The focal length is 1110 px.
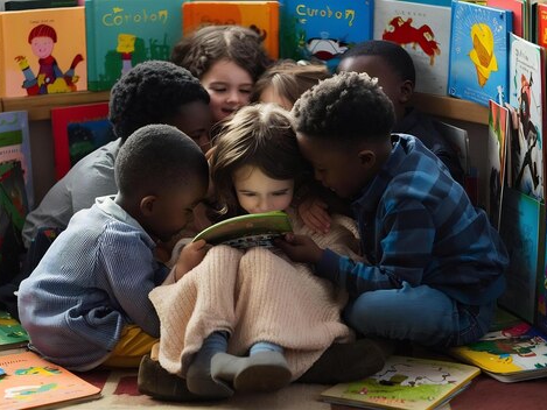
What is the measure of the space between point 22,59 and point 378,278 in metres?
1.14

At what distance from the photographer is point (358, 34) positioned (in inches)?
110

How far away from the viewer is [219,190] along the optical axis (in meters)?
2.30

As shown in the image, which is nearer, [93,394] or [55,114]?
[93,394]

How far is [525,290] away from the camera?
2.41 m

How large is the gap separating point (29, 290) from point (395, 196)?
75 cm

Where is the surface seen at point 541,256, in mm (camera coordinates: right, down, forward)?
(564, 109, 2340)

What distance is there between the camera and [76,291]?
7.17 ft

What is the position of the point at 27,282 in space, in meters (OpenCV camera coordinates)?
(-0.50, 0.16, 2.23)

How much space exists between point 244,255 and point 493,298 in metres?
0.55

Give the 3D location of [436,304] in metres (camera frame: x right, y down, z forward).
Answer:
(0.32, 0.20, 2.19)

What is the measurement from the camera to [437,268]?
7.35 feet

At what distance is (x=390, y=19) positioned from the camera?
2.75 metres

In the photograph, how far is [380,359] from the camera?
211cm

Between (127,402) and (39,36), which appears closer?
(127,402)

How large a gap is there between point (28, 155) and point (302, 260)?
37.4 inches

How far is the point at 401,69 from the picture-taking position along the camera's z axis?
2.65 meters

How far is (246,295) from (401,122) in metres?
0.75

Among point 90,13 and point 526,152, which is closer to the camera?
point 526,152

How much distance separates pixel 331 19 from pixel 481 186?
581 millimetres

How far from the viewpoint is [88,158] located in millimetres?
2627
